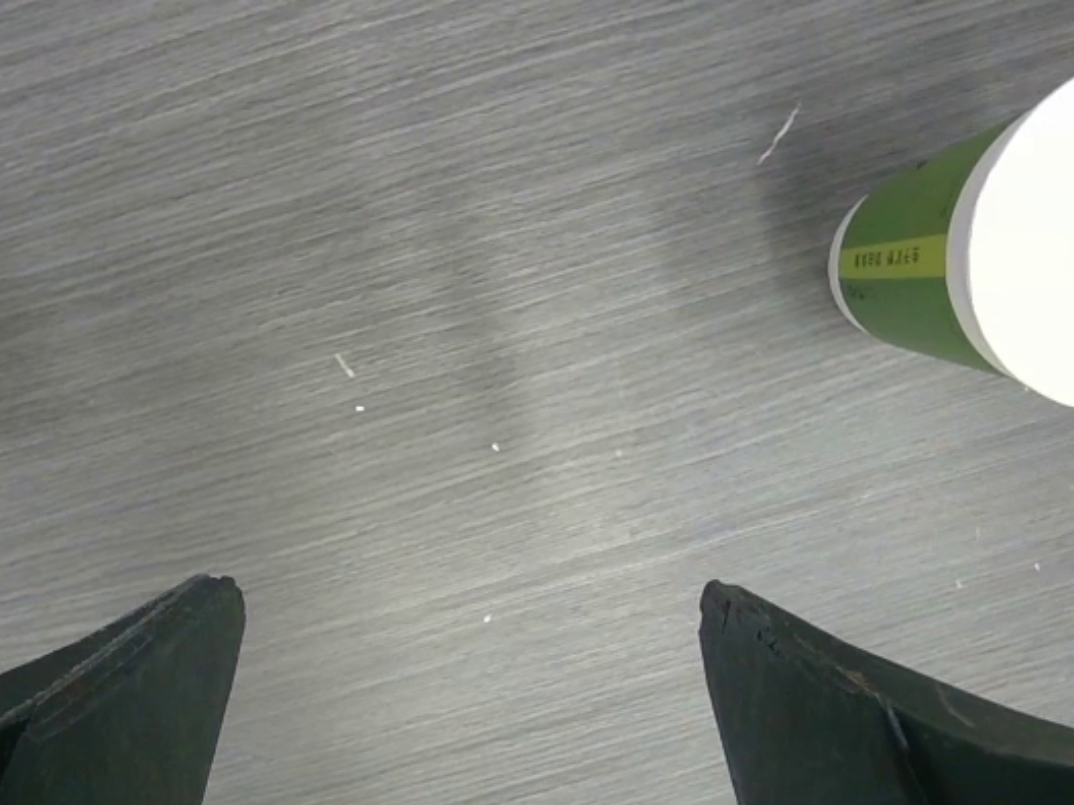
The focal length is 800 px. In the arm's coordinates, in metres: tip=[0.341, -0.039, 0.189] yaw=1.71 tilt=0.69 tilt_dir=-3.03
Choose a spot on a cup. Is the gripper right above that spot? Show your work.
Cup: at (987, 259)
Going straight down, the gripper lands at: (462, 455)
Error right in the image ≈ 0.135 m
Error up in the image ≈ 0.067 m
Image right, in the arm's axes = (cos(yaw), sin(yaw)) = (cos(1.71), sin(1.71)) = (-0.139, 0.990)
Image up, in the arm's axes = (-sin(yaw), cos(yaw)) = (-0.990, -0.139)
Move = error right * image right + error up * image up = 0.135 * (-0.139, 0.990) + 0.067 * (-0.990, -0.139) = (-0.085, 0.124) m
New position = tip + move = (0.341, -0.039) + (-0.085, 0.124) = (0.256, 0.085) m
Length of the move = sqrt((-0.085)^2 + 0.124^2) = 0.150 m
Lined up (within 0.02 m)? 0.150 >= 0.02, so no
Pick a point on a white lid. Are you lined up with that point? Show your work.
White lid: at (1050, 242)
Going straight down, the gripper lands at: (462, 455)
Error right in the image ≈ 0.150 m
Error up in the image ≈ 0.071 m
Image right, in the arm's axes = (cos(yaw), sin(yaw)) = (cos(1.71), sin(1.71)) = (-0.139, 0.990)
Image up, in the arm's axes = (-sin(yaw), cos(yaw)) = (-0.990, -0.139)
Move = error right * image right + error up * image up = 0.150 * (-0.139, 0.990) + 0.071 * (-0.990, -0.139) = (-0.091, 0.139) m
New position = tip + move = (0.341, -0.039) + (-0.091, 0.139) = (0.250, 0.100) m
Length of the move = sqrt((-0.091)^2 + 0.139^2) = 0.166 m
Lined up (within 0.02 m)? 0.166 >= 0.02, so no
